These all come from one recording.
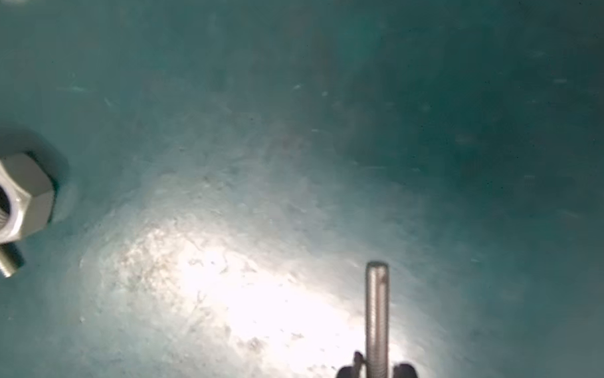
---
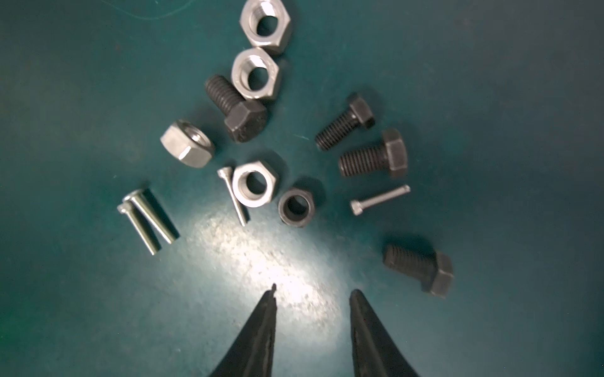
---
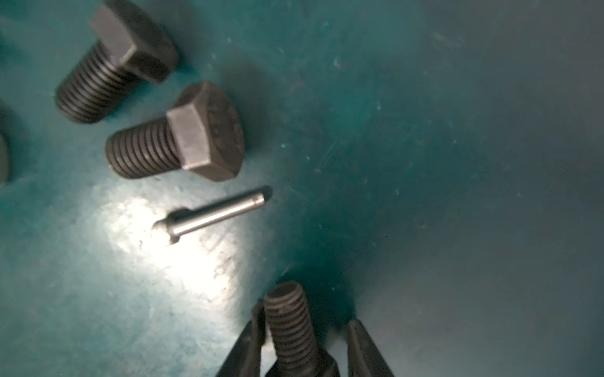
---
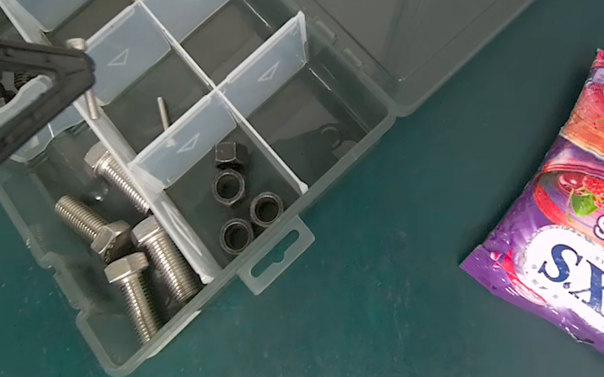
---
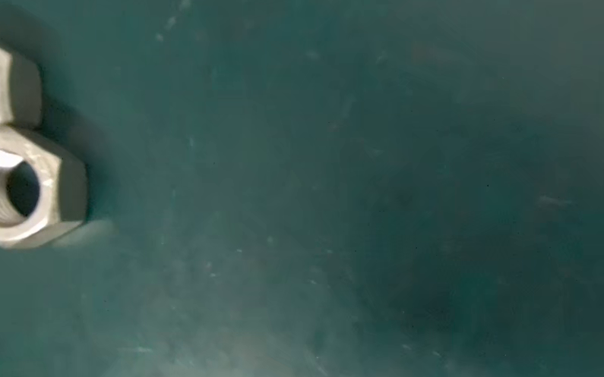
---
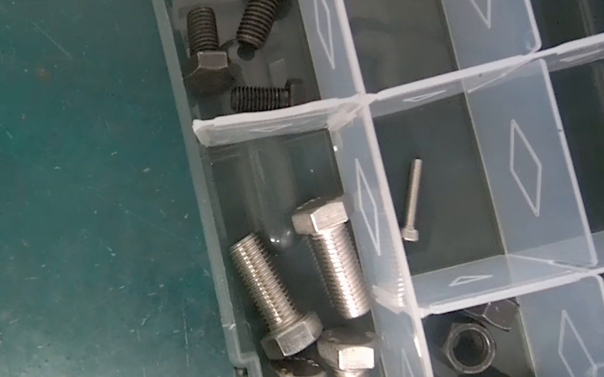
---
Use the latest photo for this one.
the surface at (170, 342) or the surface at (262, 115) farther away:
surface at (170, 342)
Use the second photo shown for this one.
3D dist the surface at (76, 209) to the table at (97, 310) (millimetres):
68
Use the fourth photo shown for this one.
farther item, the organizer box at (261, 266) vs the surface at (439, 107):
surface at (439, 107)
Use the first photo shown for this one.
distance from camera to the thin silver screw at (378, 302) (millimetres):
92
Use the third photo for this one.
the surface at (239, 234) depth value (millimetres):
88
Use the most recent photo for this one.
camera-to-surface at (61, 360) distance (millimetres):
208
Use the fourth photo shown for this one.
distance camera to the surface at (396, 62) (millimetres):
310
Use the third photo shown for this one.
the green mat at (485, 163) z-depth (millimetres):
82
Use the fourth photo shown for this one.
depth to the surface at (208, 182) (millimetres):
300
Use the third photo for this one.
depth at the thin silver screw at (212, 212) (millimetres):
82
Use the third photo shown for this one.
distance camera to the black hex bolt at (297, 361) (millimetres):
78
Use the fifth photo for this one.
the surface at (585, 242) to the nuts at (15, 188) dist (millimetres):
148
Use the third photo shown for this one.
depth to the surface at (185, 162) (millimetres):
61
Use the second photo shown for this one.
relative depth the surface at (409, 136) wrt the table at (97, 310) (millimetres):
-24
